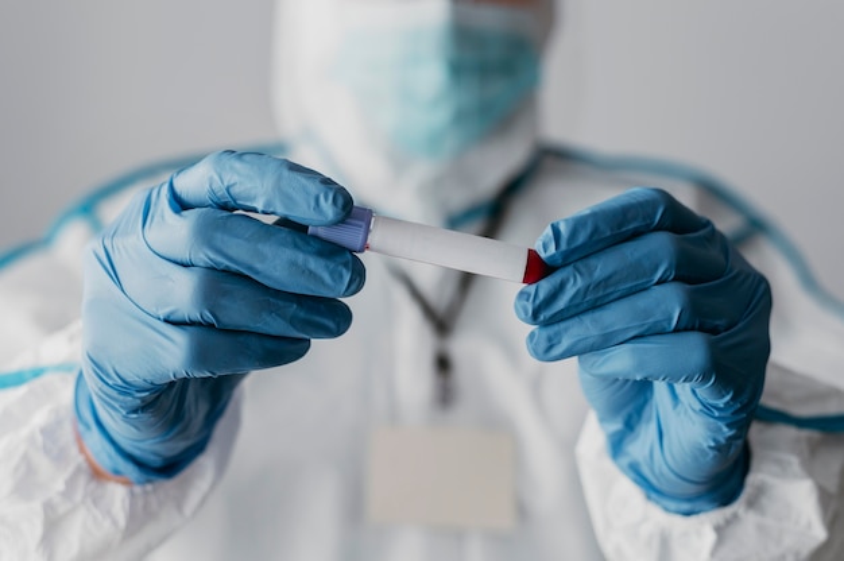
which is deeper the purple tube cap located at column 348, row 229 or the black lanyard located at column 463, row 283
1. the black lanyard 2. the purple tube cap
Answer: 1
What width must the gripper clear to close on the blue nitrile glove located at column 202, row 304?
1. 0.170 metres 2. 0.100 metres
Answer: 2
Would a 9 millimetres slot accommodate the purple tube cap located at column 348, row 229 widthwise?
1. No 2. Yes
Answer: 1
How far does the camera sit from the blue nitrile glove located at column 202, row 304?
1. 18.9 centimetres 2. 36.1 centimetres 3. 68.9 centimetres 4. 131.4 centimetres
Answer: 3
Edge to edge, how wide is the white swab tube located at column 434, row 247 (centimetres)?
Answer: 1.6 centimetres
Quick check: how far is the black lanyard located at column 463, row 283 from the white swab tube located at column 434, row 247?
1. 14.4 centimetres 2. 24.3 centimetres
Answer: 2
